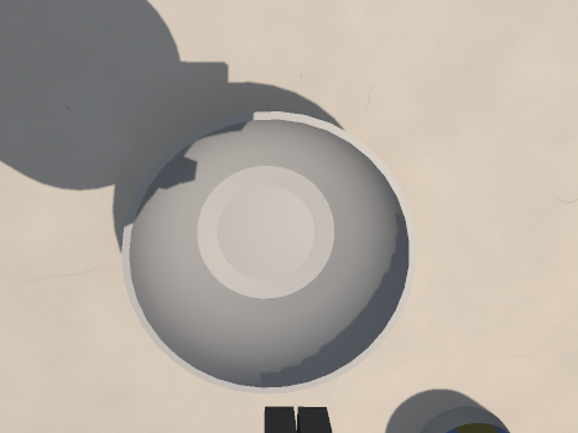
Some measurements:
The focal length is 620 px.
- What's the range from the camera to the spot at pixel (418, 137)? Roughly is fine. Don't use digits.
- twenty-nine centimetres
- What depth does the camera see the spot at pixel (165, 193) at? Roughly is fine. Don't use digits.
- twenty-six centimetres
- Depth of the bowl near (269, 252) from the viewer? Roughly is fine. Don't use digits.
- twenty-nine centimetres
